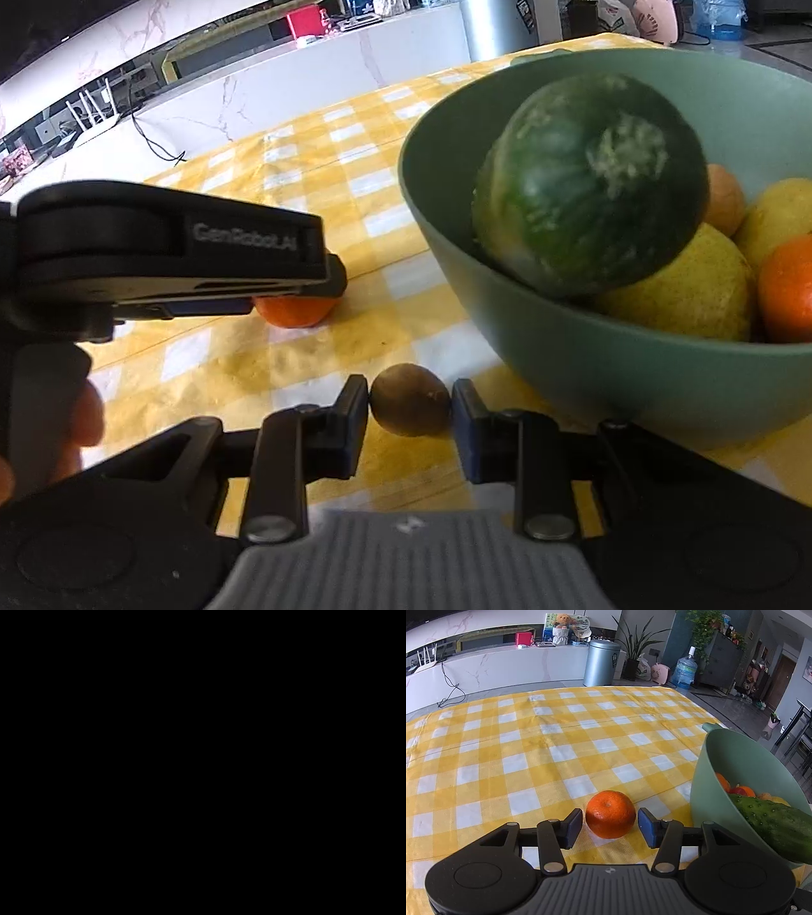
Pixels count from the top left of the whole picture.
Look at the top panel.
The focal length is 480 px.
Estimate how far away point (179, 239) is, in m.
0.095
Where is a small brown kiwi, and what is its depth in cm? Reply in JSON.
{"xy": [411, 399], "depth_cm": 12.9}
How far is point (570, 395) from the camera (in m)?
0.115
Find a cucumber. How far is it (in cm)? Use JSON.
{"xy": [591, 191], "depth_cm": 5.0}
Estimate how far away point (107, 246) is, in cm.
7.8
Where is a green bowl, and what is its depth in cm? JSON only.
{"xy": [642, 358], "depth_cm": 8.1}
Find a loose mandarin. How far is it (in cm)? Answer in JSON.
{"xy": [295, 311], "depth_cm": 20.8}
